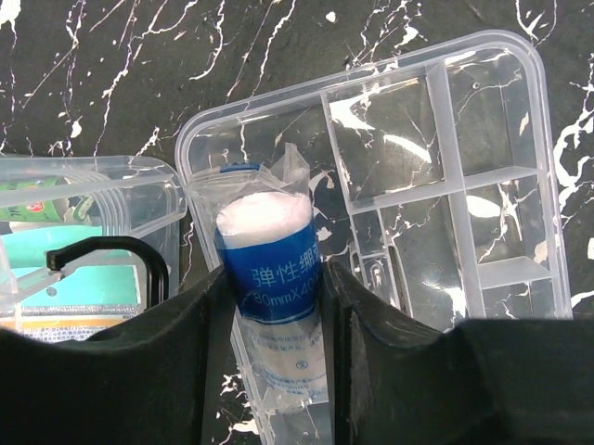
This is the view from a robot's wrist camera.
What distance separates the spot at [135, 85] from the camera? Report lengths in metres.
0.187 m
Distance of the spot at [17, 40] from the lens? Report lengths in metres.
0.191 m
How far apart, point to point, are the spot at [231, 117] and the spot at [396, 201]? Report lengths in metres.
0.093 m
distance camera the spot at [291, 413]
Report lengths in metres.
0.215 m
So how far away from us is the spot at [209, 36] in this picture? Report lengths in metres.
0.177 m
